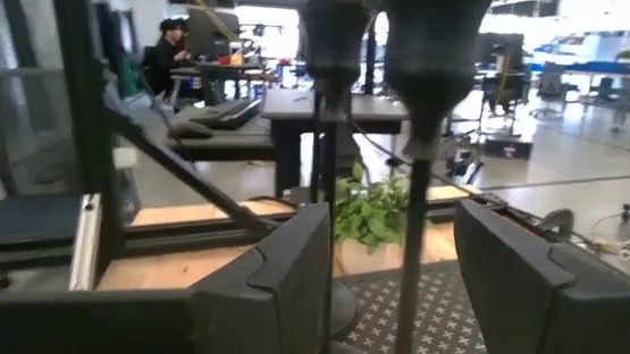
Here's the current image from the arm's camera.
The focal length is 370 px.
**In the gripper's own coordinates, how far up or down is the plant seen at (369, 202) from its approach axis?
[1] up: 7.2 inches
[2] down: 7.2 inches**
2

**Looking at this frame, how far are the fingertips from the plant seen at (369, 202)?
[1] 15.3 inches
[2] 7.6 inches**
1

